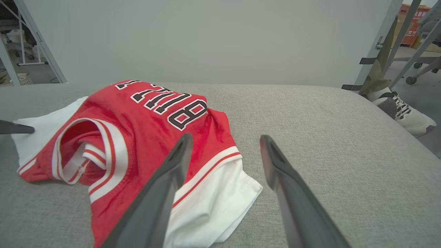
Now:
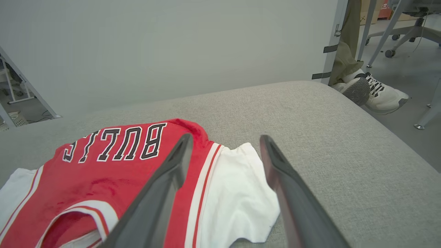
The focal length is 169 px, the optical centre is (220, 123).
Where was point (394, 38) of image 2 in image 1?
[415, 66]
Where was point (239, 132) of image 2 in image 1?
[277, 128]
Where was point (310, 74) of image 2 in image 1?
[340, 84]
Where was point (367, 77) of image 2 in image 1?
[394, 97]
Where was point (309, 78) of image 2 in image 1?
[338, 88]
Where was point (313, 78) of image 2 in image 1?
[342, 88]
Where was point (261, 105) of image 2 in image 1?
[298, 104]
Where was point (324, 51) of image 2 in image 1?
[361, 62]
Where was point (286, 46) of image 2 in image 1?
[323, 50]
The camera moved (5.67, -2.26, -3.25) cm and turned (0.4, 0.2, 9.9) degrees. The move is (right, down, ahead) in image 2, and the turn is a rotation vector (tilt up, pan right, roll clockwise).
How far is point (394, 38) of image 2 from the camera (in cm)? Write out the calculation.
Same point in image 1: (415, 66)
Lens distortion: too large to triangulate
Depth ≈ 158.5 cm
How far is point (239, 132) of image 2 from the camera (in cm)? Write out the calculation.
Same point in image 1: (277, 128)
Lens distortion: small
Without the rotation = (277, 128) rotated by (-0.4, -0.2, -9.9) degrees = (276, 119)
Shift in x = 276 − 239 = 37 px
Pixels from centre = 276 − 220 = 56 px
Depth = (focal length × move right − pixels from centre × move ahead) / shift = (169 × 5.67 − 56 × (-3.25)) / 37 = (958.23 − (-182)) / 37 = 1140.23 / 37 = 30.8 cm
